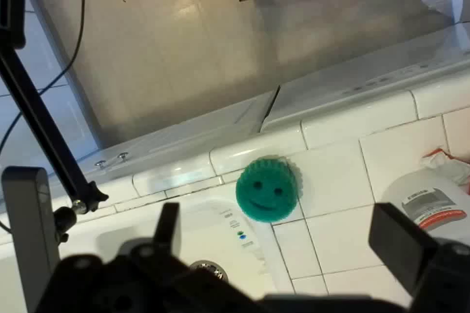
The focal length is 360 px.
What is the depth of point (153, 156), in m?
0.808
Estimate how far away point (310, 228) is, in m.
0.603
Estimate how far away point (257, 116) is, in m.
0.848
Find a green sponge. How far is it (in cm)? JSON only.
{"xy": [266, 193], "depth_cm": 55.8}
